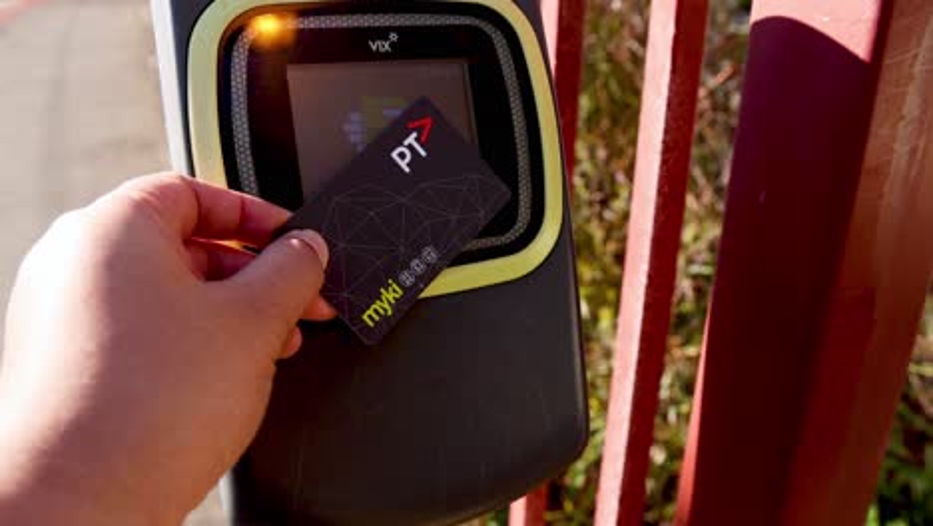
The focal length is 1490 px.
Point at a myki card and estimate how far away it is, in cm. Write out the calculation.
Position in the image: (399, 218)
Opposite edges: (339, 313), (455, 130)
Span in the image = sqrt((455 - 339)^2 + (313 - 130)^2) = 217 px
Physical span ≈ 9.2 cm
Distance from the camera = focal length * physical span / span in the image = 1490 * 9.2 / 217 = 63.2 cm
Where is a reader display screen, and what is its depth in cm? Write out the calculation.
Position in the image: (365, 106)
Opposite edges: (296, 130), (467, 74)
Span in the image = sqrt((467 - 296)^2 + (130 - 74)^2) = 180 px
Physical span ≈ 7.7 cm
Distance from the camera = focal length * physical span / span in the image = 1490 * 7.7 / 180 = 63.7 cm
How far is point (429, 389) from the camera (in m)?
0.639
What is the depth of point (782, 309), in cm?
67.8
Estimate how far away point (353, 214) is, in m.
0.625
